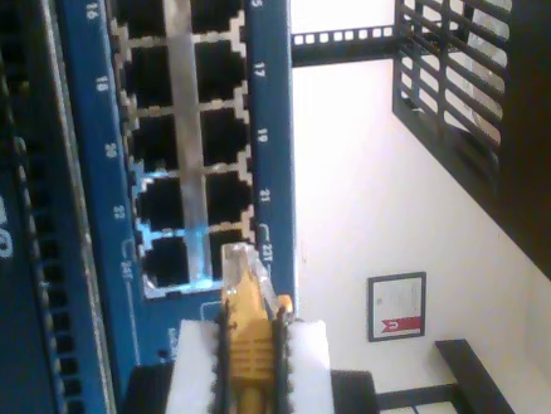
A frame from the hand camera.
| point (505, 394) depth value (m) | 4.08 |
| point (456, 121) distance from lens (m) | 0.48 |
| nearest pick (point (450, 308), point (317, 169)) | point (317, 169) |
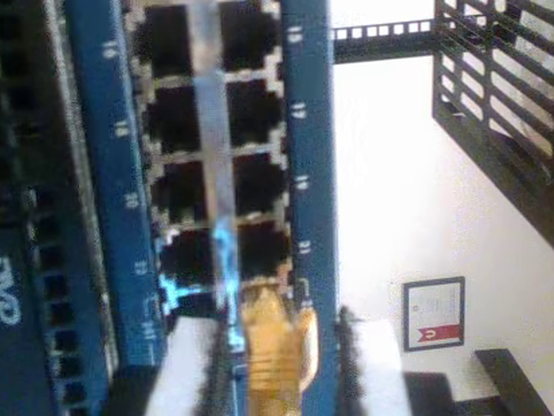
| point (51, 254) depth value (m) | 0.14 |
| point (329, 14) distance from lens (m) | 0.14 |
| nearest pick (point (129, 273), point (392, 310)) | point (129, 273) |
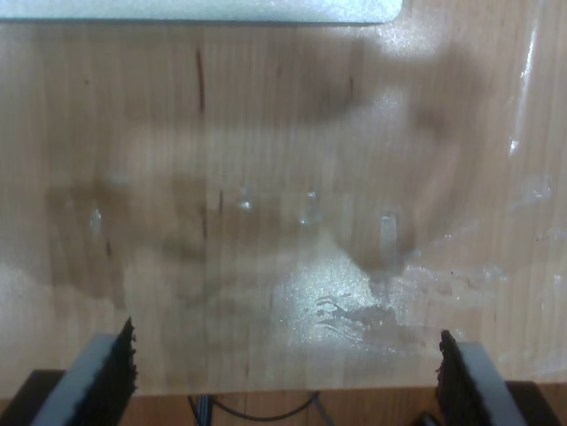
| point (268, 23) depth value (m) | 0.14 |
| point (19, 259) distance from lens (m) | 0.15 |
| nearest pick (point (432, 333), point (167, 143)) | point (167, 143) |
